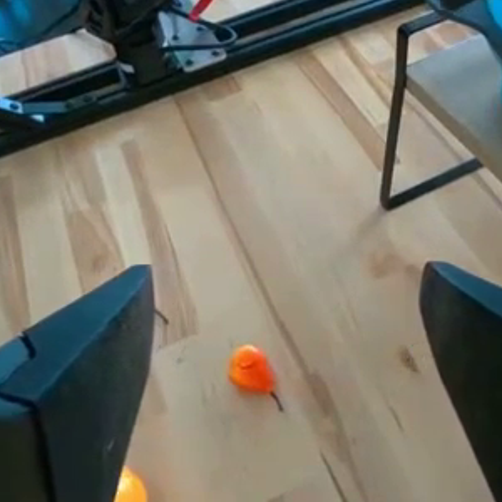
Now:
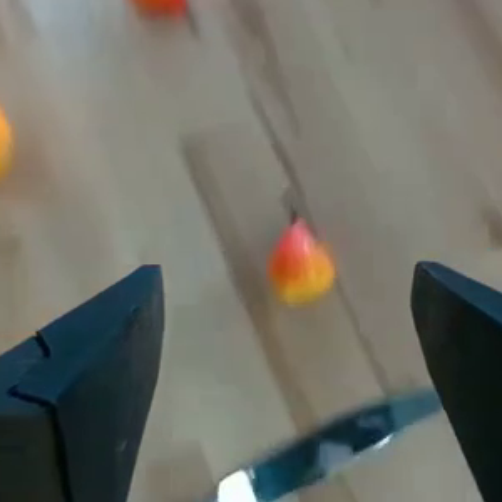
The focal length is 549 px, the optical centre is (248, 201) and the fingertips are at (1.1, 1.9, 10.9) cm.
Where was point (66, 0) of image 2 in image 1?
[187, 385]
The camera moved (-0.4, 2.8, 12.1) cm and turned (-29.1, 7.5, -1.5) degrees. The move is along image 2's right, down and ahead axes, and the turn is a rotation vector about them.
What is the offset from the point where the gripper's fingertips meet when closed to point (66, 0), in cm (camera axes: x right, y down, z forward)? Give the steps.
Same point in image 1: (187, 385)
Lens distortion: small
Corrected for the turn = (187, 385) rotated by (29.1, -7.5, 1.5) degrees = (114, 96)
Disparity in y = 96 - 0 = 96 px
Pixels from centre = 96 - 201 = -105 px
Depth = (focal length * move down - pixels from centre * move ahead) / disparity = (549 * 2.8 - (-105) * 12.1) / 96 = (1537.2 - (-1270.5)) / 96 = 2807.7 / 96 = 29.2 cm
Right of the camera = (x - centre x) * depth / focal length = (66 - 248) * 29.2 / 549 = -9.7 cm
Down from the camera = (y - centre y) * depth / focal length = (0 - 201) * 29.2 / 549 = -10.7 cm
From the fingertips = (right, down, depth) - fingertips = (-9.7, -10.7, 29.2) - (1.1, 1.9, 10.9) = (-10.8, -12.6, 18.3) cm
Between the fingers? no
